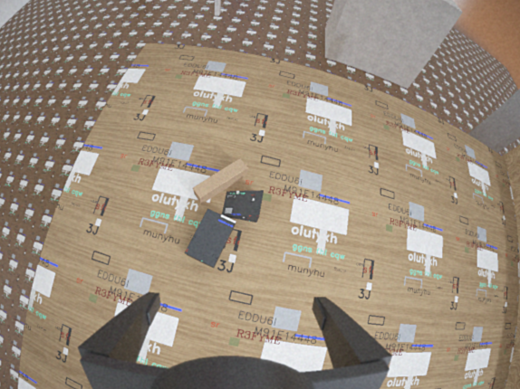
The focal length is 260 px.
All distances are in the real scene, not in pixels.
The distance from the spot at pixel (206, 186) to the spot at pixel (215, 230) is 8.0 centimetres.
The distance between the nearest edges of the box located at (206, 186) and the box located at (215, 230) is 2.1 centimetres.
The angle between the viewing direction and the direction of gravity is 23 deg.
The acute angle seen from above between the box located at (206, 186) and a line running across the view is 37 deg.
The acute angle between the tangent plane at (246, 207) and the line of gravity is 60 deg.
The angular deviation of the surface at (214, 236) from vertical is 90 deg.
